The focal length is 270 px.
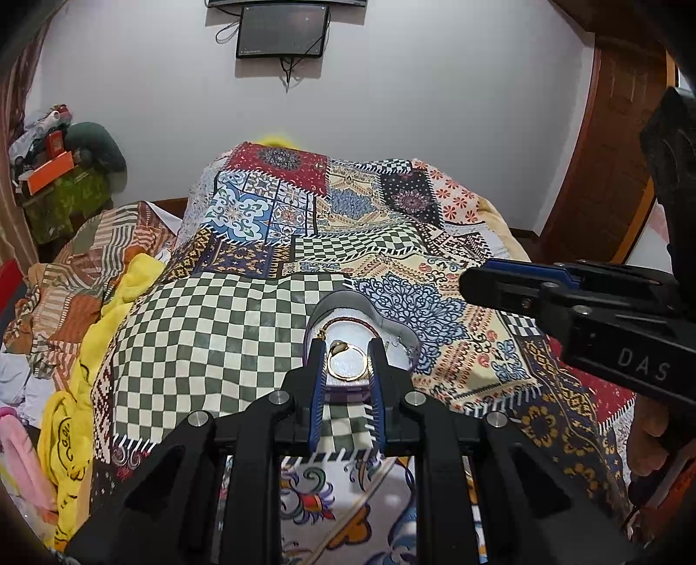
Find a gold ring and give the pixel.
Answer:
(347, 364)

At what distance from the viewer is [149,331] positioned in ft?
0.652

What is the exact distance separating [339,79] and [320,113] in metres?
0.201

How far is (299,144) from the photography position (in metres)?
1.227

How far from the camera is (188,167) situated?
1.147 m

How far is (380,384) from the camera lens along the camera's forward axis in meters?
0.086

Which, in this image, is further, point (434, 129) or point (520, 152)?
point (520, 152)

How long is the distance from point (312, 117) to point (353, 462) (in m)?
1.367

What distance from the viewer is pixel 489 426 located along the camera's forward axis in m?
0.061

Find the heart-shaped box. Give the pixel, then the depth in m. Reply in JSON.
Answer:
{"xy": [331, 304], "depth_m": 0.243}

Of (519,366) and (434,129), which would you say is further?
(434,129)

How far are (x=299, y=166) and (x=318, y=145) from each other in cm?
76.0

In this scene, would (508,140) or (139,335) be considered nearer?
(139,335)

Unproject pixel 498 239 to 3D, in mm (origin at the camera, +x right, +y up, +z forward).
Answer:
(358, 97, 563)

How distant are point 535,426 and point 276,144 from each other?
4.636ft

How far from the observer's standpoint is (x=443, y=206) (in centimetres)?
62.7

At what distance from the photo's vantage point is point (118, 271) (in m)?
0.545

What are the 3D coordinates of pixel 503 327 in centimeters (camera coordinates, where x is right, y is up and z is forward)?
(16.8, -5.2, 25.4)

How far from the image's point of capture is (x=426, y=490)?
44 mm
